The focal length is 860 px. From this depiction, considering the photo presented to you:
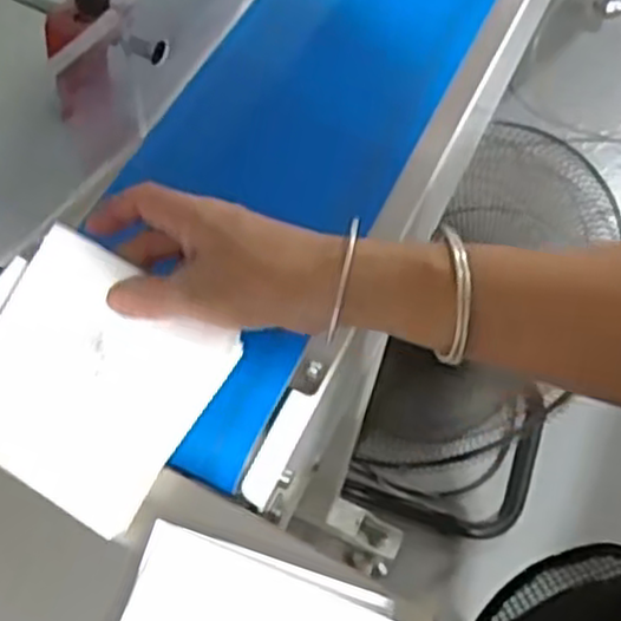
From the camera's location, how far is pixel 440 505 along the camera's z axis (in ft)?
4.402

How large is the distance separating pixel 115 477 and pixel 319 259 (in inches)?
6.09

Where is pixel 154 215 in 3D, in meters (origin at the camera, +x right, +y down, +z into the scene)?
(-0.081, -0.049, 0.444)

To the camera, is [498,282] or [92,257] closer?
[498,282]

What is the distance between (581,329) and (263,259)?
5.74 inches

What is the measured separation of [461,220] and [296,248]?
2.061 feet

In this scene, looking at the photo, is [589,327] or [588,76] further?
[588,76]

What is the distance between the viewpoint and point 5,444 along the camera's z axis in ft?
1.417

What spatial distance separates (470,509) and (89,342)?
101.5 centimetres

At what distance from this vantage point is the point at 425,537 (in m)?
1.315

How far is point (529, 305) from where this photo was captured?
38.7cm

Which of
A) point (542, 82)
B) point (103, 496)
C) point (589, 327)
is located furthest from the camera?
point (542, 82)

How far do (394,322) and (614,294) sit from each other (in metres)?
0.098

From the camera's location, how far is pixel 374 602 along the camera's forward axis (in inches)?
15.23

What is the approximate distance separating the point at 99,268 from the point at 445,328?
0.181 m

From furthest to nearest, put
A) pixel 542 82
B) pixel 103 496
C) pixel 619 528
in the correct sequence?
1. pixel 542 82
2. pixel 619 528
3. pixel 103 496

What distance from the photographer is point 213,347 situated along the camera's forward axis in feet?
1.493

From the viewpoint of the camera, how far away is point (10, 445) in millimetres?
432

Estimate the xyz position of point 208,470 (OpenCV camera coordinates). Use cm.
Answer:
(-5.4, 8.5, 46.1)

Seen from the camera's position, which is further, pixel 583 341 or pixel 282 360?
pixel 282 360

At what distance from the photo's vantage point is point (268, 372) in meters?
0.464

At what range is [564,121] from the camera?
1.690 meters

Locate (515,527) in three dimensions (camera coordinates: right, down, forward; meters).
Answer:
(0.299, 0.317, 1.284)
